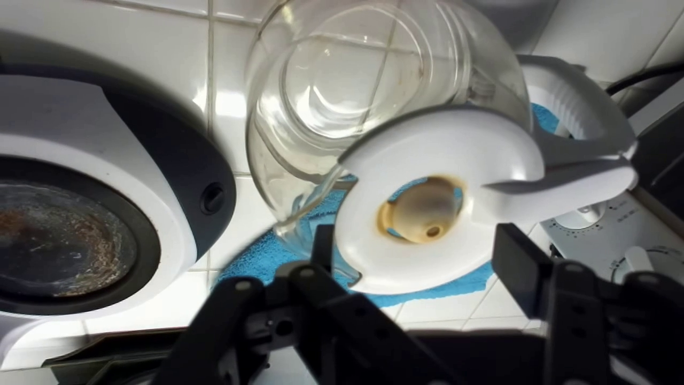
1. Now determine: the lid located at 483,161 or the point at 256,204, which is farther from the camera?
point at 256,204
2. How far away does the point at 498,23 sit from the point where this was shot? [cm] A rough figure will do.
27
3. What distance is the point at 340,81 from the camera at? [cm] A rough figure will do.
27
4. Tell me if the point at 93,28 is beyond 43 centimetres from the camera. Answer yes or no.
no
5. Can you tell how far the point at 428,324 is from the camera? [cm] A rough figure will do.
51
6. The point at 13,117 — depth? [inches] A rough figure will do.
8
